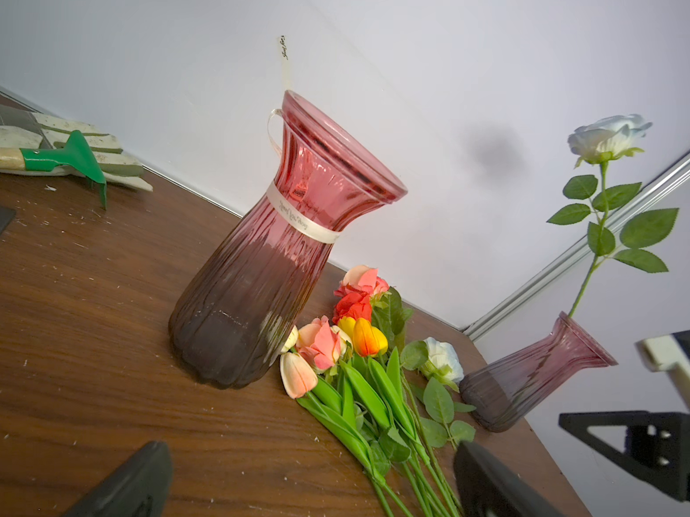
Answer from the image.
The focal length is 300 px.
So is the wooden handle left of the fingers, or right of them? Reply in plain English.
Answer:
The wooden handle lies to the gripper's left.
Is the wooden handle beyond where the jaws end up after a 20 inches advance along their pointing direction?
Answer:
No
